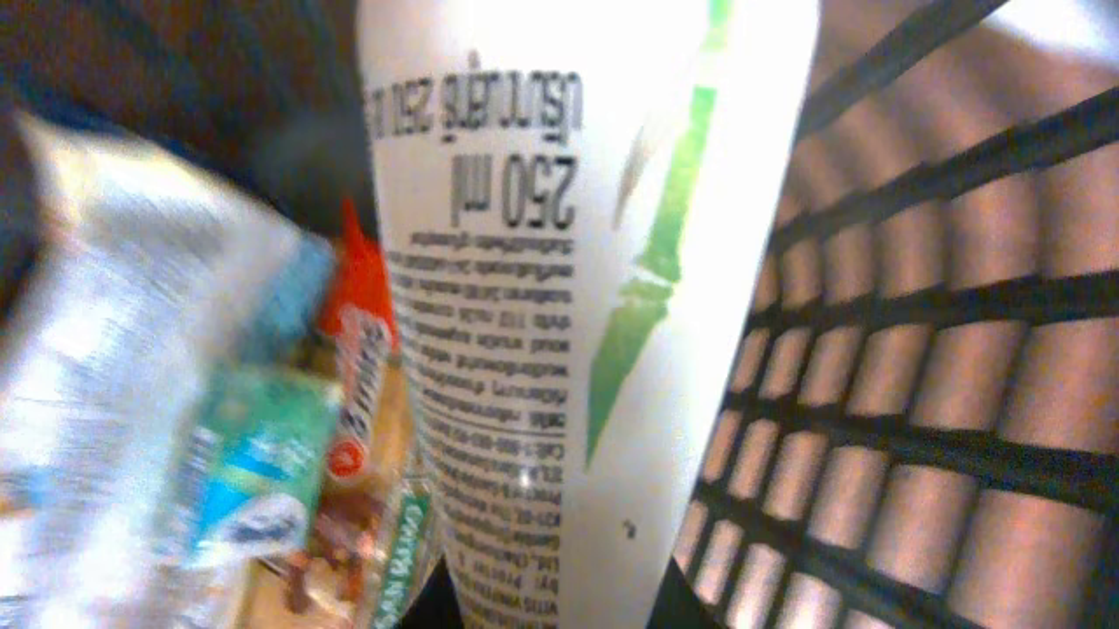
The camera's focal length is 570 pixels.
**Question:** Compared with the green packet @ (250, 479), does the tube @ (581, 121) need the focus ring turned more toward minimum focus?
**Answer:** Yes.

**Question:** False or true: from the camera, it is false that the green packet @ (250, 479) is left of the tube @ (581, 121)?
**Answer:** False.

**Question:** Tap the green packet @ (250, 479) on its side nearest the tube @ (581, 121). Does it scoot right or left as the camera sees it?
**Answer:** Left.

